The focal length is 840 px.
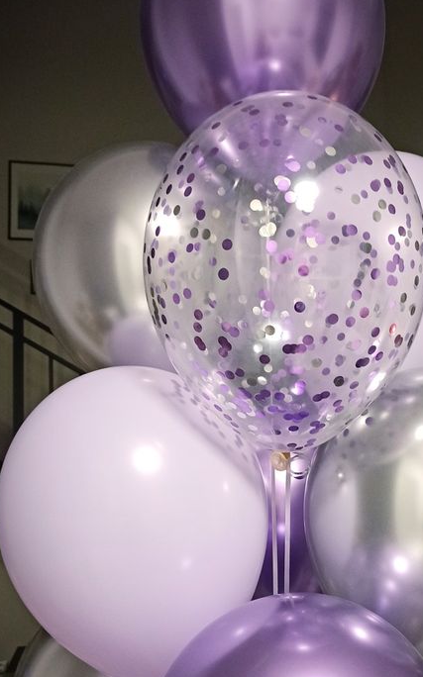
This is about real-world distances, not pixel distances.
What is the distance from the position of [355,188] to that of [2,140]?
214 inches

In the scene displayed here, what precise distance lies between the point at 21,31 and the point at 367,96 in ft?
17.5

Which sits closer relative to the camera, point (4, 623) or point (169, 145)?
point (169, 145)

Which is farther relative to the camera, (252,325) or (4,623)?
(4,623)

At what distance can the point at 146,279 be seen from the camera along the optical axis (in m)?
0.87

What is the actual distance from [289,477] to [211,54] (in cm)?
46

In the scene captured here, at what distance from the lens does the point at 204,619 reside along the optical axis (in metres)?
0.83

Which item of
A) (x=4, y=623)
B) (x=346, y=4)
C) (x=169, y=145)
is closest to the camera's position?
(x=346, y=4)

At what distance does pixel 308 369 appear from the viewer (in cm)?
77

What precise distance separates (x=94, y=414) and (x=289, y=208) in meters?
0.28

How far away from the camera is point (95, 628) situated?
32.3 inches

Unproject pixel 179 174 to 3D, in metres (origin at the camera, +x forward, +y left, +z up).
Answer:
(0.83, 0.03, 0.16)

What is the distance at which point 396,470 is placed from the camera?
0.85 meters

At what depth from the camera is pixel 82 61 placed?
5929mm

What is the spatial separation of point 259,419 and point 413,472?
18 centimetres

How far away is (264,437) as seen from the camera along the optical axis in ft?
2.72

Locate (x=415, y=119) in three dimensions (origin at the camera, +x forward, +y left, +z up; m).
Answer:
(4.88, -1.17, 1.24)

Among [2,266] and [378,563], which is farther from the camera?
[2,266]

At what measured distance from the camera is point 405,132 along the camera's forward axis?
5090mm

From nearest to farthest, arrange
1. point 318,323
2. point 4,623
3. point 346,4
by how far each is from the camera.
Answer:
point 318,323 < point 346,4 < point 4,623

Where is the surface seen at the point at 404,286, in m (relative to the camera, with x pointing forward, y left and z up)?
(0.80, -0.18, 0.05)

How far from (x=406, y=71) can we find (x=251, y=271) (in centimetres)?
463

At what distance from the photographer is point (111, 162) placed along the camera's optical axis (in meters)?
1.09
